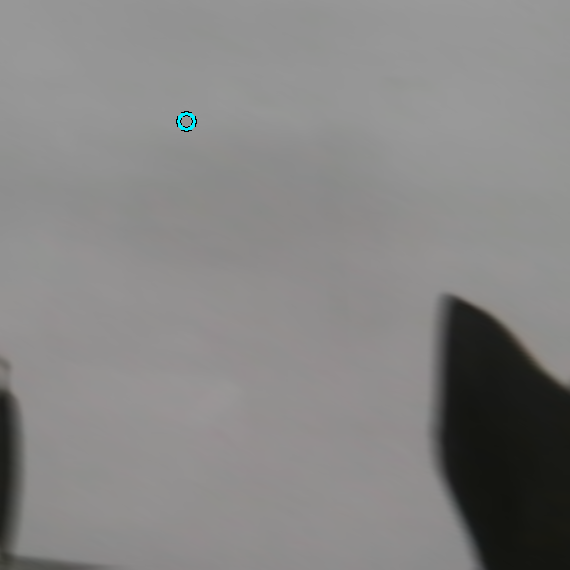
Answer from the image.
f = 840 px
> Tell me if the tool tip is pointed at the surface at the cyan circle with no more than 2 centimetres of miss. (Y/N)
N
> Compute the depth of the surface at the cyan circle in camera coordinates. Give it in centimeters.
35.2
